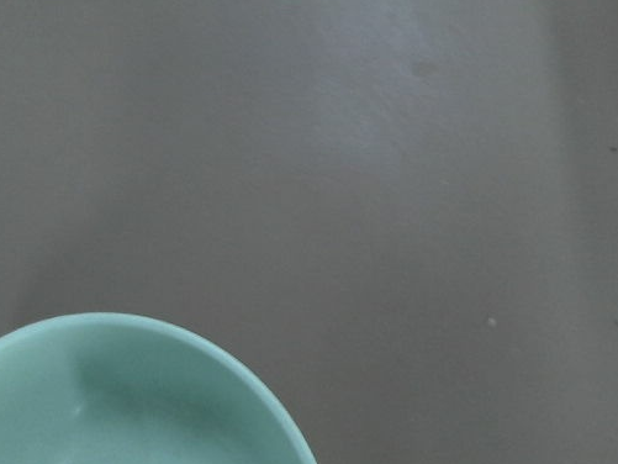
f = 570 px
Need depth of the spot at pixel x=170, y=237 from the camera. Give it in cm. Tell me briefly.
The spot at pixel x=170, y=237 sits about 29.2 cm away.
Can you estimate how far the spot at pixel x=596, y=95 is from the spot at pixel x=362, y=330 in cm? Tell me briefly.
Around 17.0 cm.
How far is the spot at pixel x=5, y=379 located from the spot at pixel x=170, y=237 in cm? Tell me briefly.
roughly 11.4 cm
